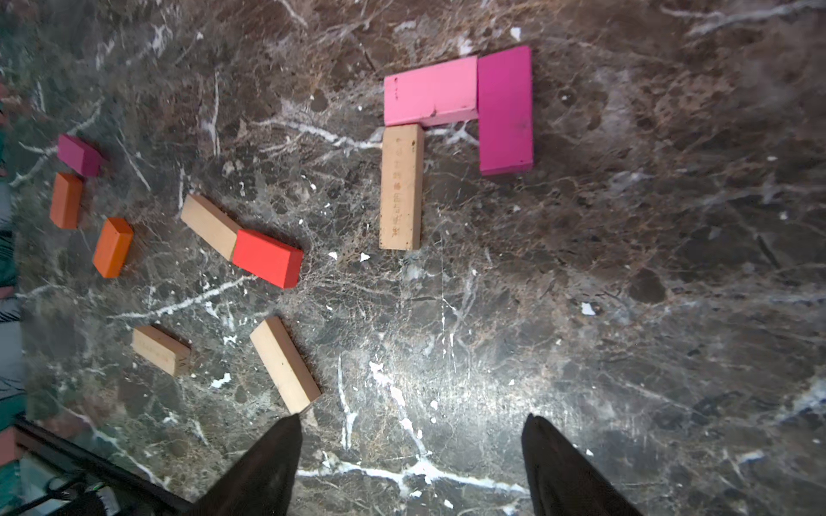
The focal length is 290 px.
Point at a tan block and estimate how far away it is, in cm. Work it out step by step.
Location: (402, 144)
Edges: (381, 186), (421, 187)
Span in the image = sqrt((421 - 381)^2 + (187 - 186)^2) = 40 px
Physical span: about 2.7 cm
Depth = focal length * physical span / span in the image = 290 * 2.7 / 40 = 19.6 cm
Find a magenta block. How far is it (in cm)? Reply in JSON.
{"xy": [75, 153], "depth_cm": 34.1}
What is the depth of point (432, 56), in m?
0.192
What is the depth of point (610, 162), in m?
0.158
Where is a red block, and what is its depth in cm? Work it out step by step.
Location: (265, 256)
Edges: (259, 276), (275, 240)
Span in the image = sqrt((275 - 259)^2 + (276 - 240)^2) = 39 px
Physical span: about 3.2 cm
Depth = focal length * physical span / span in the image = 290 * 3.2 / 39 = 23.8 cm
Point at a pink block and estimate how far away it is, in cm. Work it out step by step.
Location: (506, 88)
Edges: (479, 111), (532, 110)
Span in the image = sqrt((532 - 479)^2 + (111 - 110)^2) = 53 px
Physical span: about 2.9 cm
Depth = focal length * physical span / span in the image = 290 * 2.9 / 53 = 15.9 cm
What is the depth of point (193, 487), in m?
0.315
